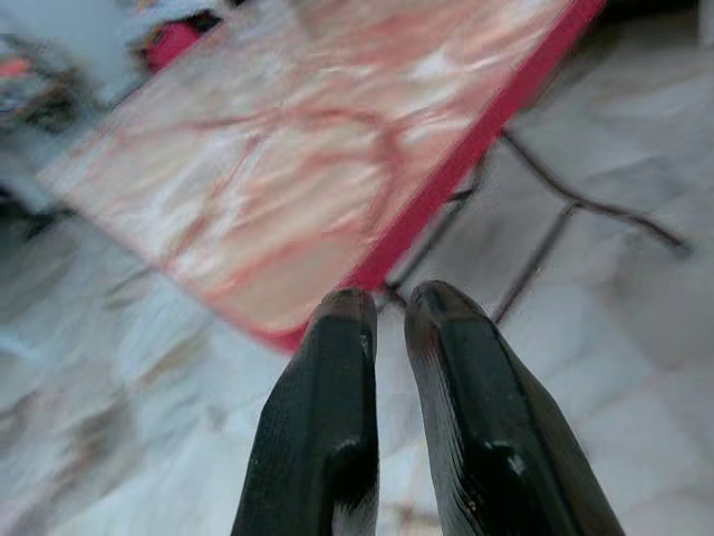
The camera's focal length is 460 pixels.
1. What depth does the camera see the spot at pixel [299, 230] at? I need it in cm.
22.9 cm
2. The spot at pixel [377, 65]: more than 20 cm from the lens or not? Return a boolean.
true
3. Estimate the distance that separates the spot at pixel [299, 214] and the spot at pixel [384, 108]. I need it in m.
0.091 m
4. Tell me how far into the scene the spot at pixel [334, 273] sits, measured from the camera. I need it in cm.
19.3 cm
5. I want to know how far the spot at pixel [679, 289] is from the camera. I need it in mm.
822 mm
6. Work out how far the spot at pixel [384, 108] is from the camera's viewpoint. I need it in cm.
27.6 cm
